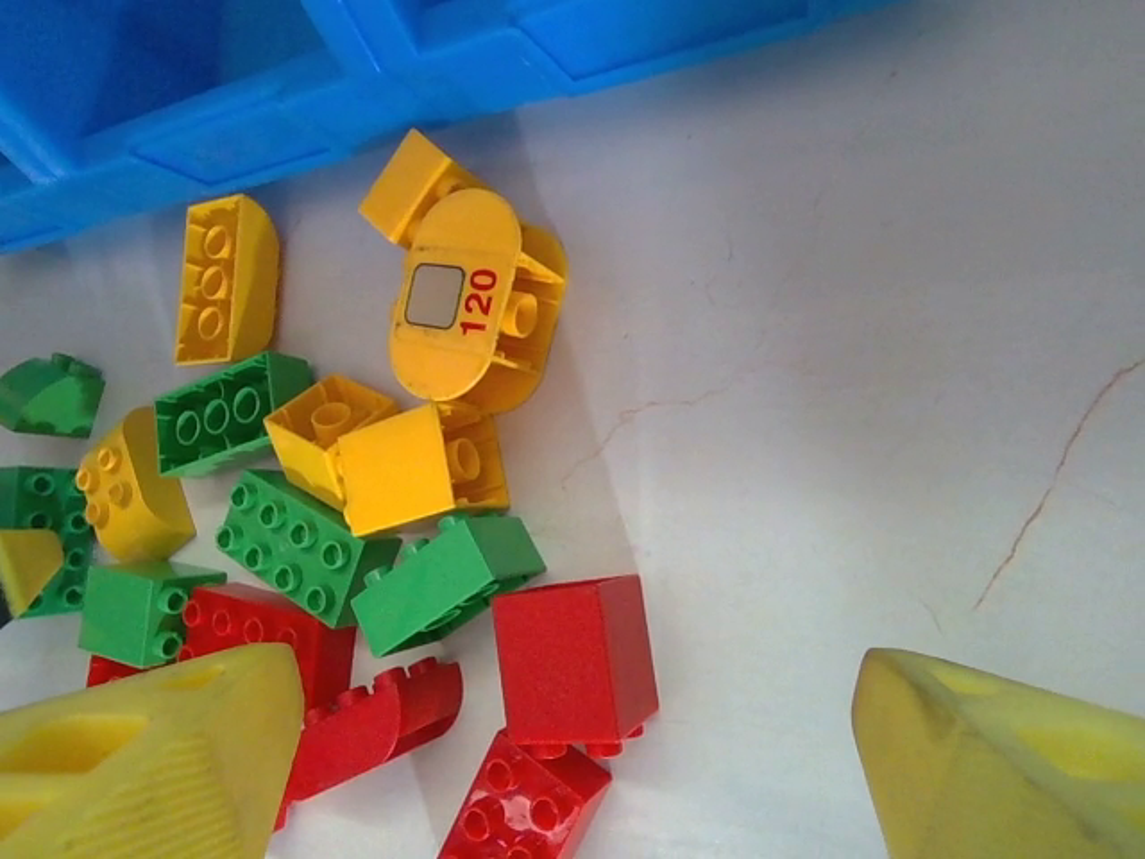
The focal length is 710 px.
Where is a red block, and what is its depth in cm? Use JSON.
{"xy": [575, 652], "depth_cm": 17.7}
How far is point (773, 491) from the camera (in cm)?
19.1
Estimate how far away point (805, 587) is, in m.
0.185
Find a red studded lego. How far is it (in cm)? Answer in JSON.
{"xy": [224, 616], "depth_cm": 24.6}
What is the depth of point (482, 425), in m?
0.227
